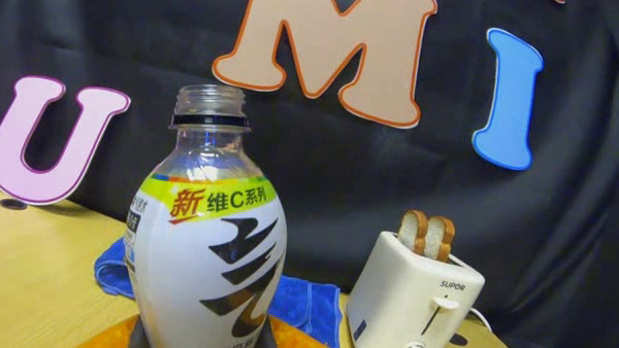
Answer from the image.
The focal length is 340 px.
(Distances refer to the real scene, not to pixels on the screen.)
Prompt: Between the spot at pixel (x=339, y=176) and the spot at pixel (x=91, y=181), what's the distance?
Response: ~47.7 centimeters

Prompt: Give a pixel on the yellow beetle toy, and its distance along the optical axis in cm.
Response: I don't see any yellow beetle toy in this image.

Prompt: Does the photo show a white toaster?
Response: yes

